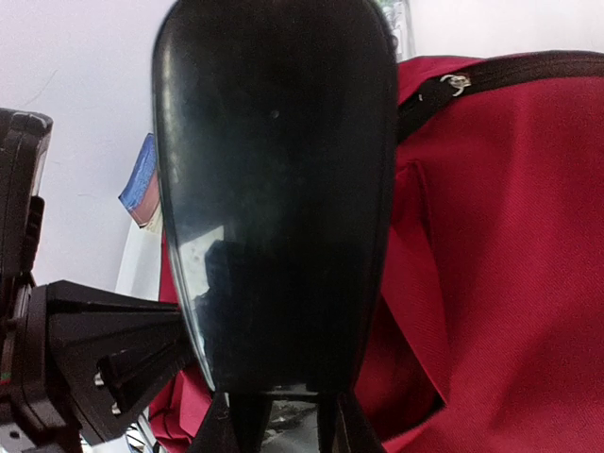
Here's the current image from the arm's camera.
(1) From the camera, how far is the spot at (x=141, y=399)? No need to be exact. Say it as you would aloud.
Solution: twelve centimetres
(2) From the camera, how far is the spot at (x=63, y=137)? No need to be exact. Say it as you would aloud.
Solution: forty-nine centimetres
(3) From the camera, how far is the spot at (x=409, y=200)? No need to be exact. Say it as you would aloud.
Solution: sixteen centimetres
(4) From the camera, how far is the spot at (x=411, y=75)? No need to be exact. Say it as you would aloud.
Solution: eighteen centimetres
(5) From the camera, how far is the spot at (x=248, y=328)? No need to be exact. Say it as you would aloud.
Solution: seven centimetres
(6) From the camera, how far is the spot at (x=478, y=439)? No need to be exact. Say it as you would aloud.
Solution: twelve centimetres
